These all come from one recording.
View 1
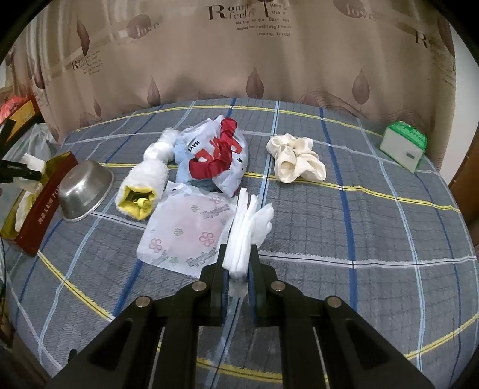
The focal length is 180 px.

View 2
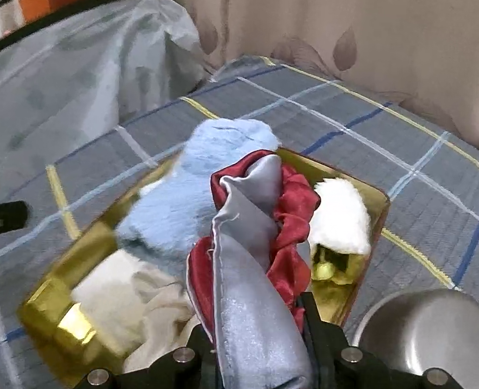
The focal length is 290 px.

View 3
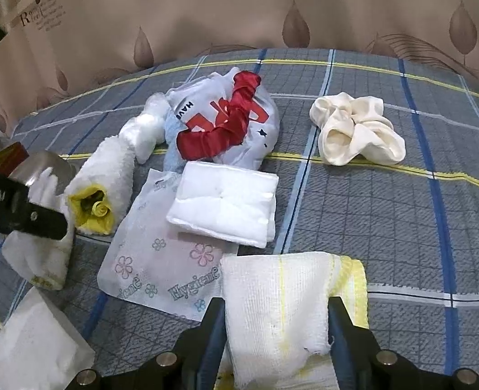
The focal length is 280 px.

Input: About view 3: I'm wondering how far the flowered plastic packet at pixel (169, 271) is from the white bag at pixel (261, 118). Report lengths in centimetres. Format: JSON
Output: {"value_cm": 14.7}
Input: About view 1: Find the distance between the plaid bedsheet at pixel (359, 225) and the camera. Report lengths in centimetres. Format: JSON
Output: {"value_cm": 18.1}
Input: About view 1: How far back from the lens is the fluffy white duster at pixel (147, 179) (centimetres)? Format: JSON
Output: {"value_cm": 18.5}
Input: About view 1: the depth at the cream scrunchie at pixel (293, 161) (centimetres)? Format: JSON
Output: {"value_cm": 21.1}
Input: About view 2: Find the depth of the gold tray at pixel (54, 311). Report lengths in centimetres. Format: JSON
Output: {"value_cm": 17.0}
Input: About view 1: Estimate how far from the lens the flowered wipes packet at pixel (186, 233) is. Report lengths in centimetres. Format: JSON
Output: {"value_cm": 17.0}
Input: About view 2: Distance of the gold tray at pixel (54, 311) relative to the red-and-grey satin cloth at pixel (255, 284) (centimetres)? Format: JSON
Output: {"value_cm": 18.1}
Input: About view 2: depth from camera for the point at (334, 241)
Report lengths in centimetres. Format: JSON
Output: {"value_cm": 17.5}
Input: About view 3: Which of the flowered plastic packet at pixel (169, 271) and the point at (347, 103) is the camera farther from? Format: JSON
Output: {"value": "point at (347, 103)"}
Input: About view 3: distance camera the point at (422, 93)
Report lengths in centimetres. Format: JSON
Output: {"value_cm": 28.3}
